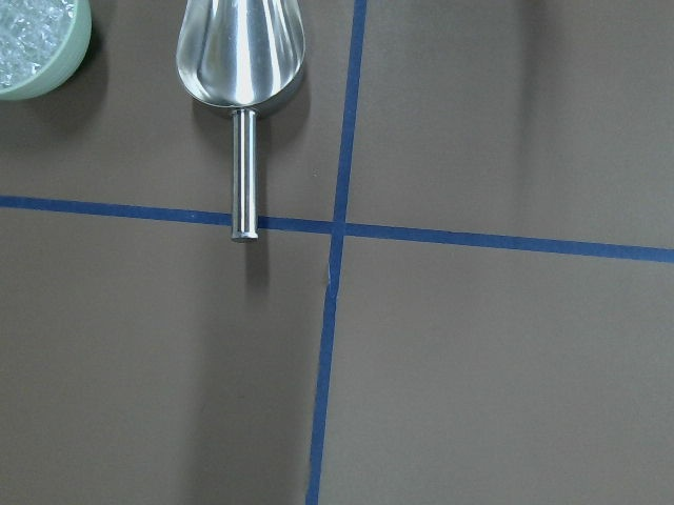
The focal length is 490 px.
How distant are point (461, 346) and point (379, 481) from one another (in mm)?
120

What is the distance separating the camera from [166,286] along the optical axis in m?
0.393

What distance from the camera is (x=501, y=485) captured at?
1.197ft

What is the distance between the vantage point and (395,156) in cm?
38.7

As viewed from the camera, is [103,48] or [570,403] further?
[103,48]

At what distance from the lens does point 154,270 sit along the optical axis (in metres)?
0.395

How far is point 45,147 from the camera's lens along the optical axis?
40.8 centimetres

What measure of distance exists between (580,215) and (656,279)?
7.4cm

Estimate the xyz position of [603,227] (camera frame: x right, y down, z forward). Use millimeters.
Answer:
(203, -18, 373)

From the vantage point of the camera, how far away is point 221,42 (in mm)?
377

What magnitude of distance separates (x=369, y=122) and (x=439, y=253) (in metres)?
0.119

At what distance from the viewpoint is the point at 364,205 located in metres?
0.387

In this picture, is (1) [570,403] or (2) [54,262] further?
(2) [54,262]

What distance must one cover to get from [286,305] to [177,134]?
0.168m

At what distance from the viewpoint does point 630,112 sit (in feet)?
1.237

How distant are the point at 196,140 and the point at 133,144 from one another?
53 millimetres

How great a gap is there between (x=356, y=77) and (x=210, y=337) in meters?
0.240

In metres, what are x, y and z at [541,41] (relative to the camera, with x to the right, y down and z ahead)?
(0.161, -0.166, 0.385)

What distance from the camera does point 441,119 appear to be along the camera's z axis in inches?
15.23

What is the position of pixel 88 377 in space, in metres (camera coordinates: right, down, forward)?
(-0.201, 0.102, 0.392)
